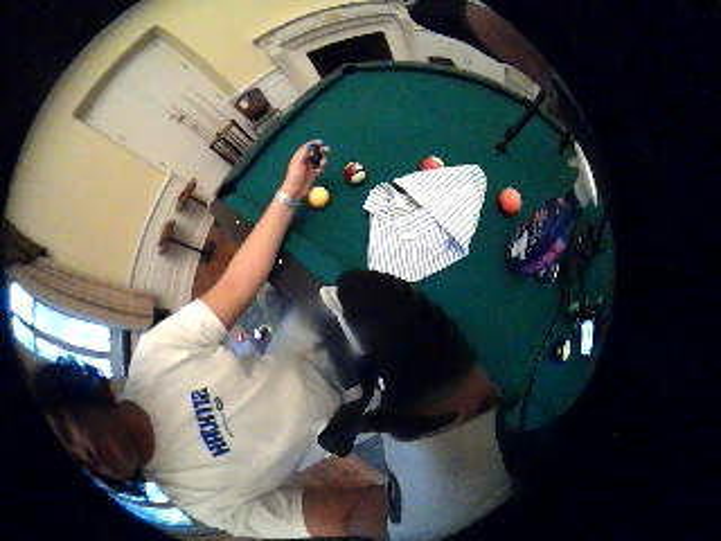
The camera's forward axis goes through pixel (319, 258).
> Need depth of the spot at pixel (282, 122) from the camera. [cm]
Roughly 73.7 centimeters from the viewpoint.
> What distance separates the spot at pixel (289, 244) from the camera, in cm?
The spot at pixel (289, 244) sits about 43.5 centimeters away.
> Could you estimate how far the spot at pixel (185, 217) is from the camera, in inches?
76.5 inches from the camera.
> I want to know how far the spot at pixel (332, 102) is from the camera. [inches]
It's roughly 26.8 inches from the lens.
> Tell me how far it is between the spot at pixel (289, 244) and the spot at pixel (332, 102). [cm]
approx 80.0 centimeters
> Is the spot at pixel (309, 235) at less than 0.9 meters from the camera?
Yes
